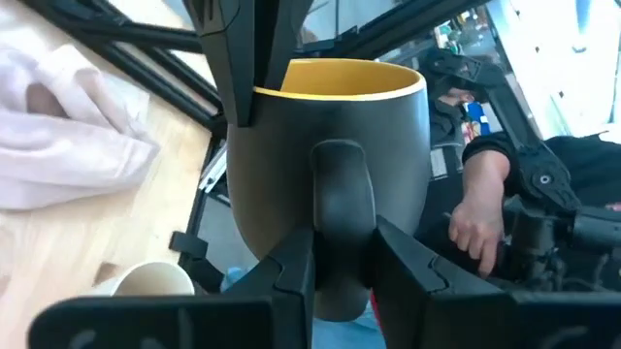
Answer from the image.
I'm checking: the surface at (326, 240) further than 2 inches from the camera? Answer yes or no.
Yes
I'm checking: the surface at (563, 68) further than 390 inches from the camera? Answer yes or no.
No
I'm checking: the surface at (509, 30) further than 400 inches from the camera? Answer yes or no.
No
I'm checking: the surface at (149, 111) further than 35 inches from the camera? Answer yes or no.
No
I'm checking: the surface at (407, 90) further than 10 inches from the camera? Answer yes or no.
No
I'm checking: the surface at (407, 174) further than 3 inches from the camera? Answer yes or no.
Yes
Find the distance between the surface at (61, 34) and the camera. In inches, please.
14.9 inches from the camera.
